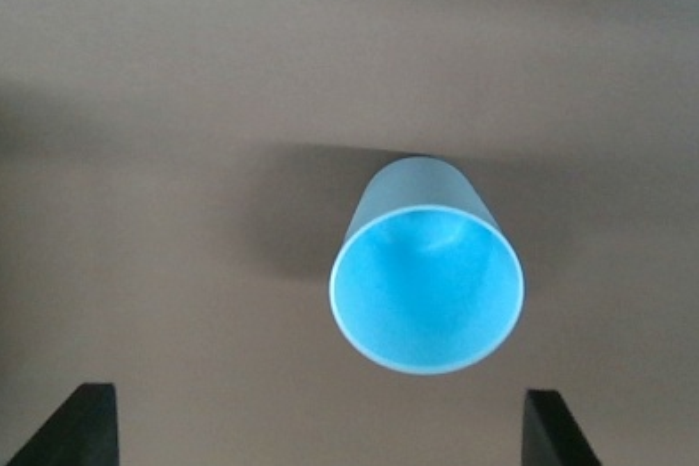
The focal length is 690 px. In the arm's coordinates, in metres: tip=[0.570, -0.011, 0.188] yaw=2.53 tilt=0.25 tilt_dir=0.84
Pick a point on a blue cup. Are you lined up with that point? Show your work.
Blue cup: at (427, 283)
Going straight down, the gripper lands at: (354, 166)
Offset right in the image: about 0.036 m
Offset up in the image: about -0.054 m
Image right, in the arm's axes = (cos(yaw), sin(yaw)) = (cos(2.53), sin(2.53)) = (-0.819, 0.574)
Image up, in the arm's axes = (-sin(yaw), cos(yaw)) = (-0.574, -0.819)
Move = offset right * image right + offset up * image up = 0.036 * (-0.819, 0.574) + (-0.054) * (-0.574, -0.819) = (0.002, 0.065) m
Target = tip + move = (0.570, -0.011) + (0.002, 0.065) = (0.572, 0.054) m
Distance to move = sqrt(0.002^2 + 0.065^2) = 0.065 m
Lined up (within 0.02 m)? 0.065 >= 0.02, so no
